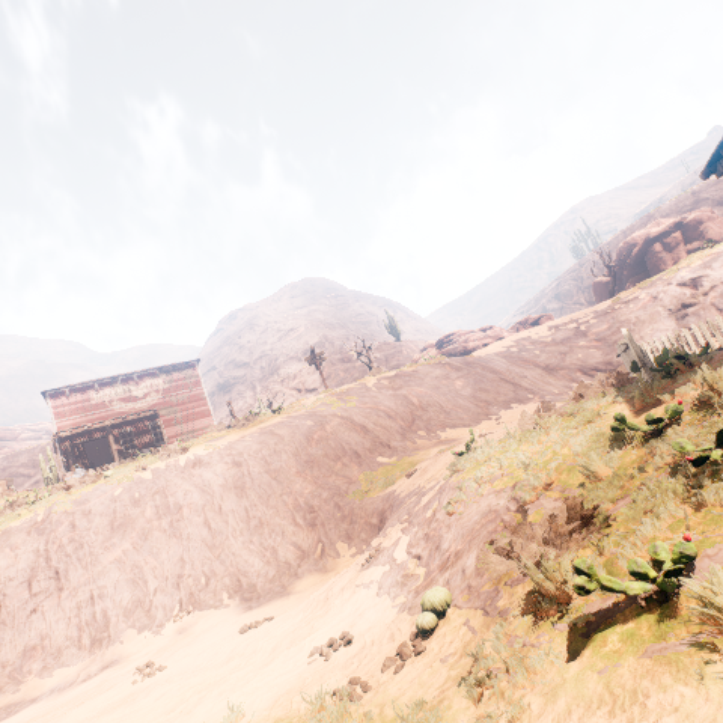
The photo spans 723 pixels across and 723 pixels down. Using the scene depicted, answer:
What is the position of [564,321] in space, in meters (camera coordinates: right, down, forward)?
(14.13, -2.71, 34.84)

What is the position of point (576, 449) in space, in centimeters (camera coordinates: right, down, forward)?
(277, 116, 637)

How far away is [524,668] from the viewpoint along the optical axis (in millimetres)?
3608

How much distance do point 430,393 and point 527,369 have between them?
9.12 metres

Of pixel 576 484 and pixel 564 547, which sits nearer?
pixel 564 547

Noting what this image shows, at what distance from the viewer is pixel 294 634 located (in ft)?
26.3

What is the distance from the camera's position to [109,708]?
791 centimetres

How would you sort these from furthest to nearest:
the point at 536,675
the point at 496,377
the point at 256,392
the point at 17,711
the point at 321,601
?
the point at 256,392 → the point at 496,377 → the point at 17,711 → the point at 321,601 → the point at 536,675

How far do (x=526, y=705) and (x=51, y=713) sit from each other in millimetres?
10438

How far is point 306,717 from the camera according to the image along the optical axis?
496 centimetres

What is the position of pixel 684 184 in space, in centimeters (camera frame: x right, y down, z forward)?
(4807, -2624, 7612)

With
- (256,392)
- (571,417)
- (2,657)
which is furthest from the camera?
(256,392)

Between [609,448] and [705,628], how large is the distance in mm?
3513

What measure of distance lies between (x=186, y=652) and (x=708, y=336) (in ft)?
52.5

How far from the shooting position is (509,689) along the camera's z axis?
140 inches

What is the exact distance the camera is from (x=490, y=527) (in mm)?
6270

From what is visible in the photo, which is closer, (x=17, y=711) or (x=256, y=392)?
(x=17, y=711)

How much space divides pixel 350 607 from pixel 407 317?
72587 millimetres

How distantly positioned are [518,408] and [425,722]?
57.6ft

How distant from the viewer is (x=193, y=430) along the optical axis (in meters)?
34.0

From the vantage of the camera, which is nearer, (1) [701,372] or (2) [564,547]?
(2) [564,547]

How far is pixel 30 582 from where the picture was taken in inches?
542

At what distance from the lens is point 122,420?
30.3 m
